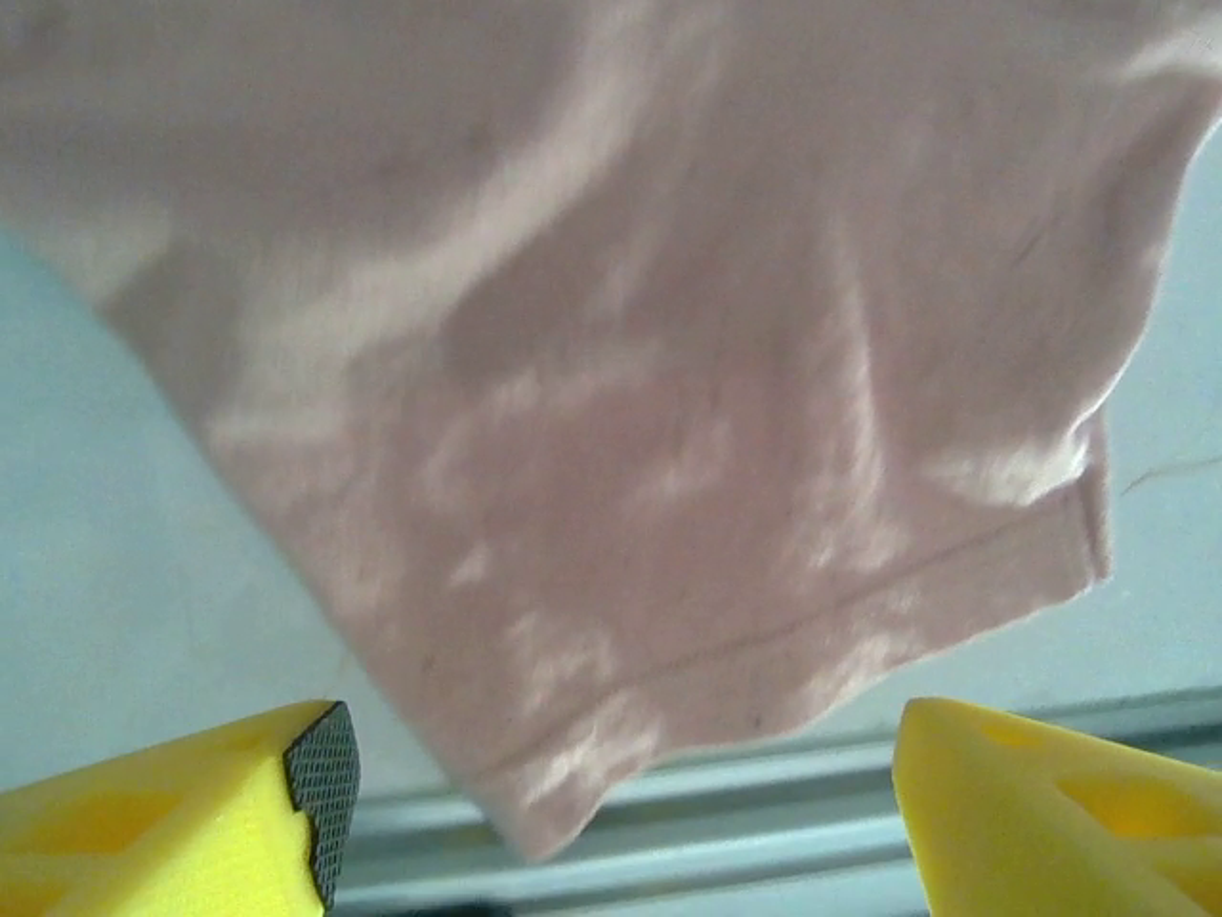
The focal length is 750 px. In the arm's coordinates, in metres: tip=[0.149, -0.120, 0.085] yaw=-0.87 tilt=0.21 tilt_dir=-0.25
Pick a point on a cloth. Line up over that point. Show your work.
Cloth: at (655, 358)
Spot straight below the gripper: (567, 518)
Gap right in the image ≈ 0.018 m
Gap up in the image ≈ 0.034 m
Image right, in the arm's axes = (cos(yaw), sin(yaw)) = (cos(-0.87), sin(-0.87)) = (0.645, -0.764)
Image up, in the arm's axes = (-sin(yaw), cos(yaw)) = (0.764, 0.645)
Move = gap right · image right + gap up · image up = 0.018 · (0.645, -0.764) + 0.034 · (0.764, 0.645) = (0.038, 0.008) m
Goal = tip + move = (0.149, -0.120) + (0.038, 0.008) = (0.187, -0.112) m
Distance to move = √(0.038² + 0.008²) = 0.039 m
Lined up to begin with (within 0.02 m)? 0.039 ≥ 0.02, so no
